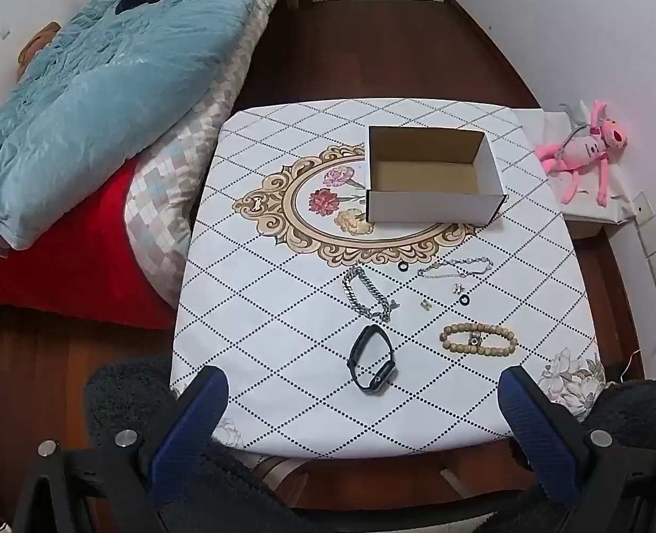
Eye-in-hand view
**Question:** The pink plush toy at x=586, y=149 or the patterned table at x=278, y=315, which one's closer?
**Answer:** The patterned table

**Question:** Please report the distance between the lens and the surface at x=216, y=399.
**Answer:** 96 millimetres

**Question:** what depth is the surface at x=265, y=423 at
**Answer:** 341 millimetres

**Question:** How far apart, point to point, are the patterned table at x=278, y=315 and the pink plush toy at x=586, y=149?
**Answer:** 924 millimetres

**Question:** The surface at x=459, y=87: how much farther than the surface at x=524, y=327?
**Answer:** 860 millimetres

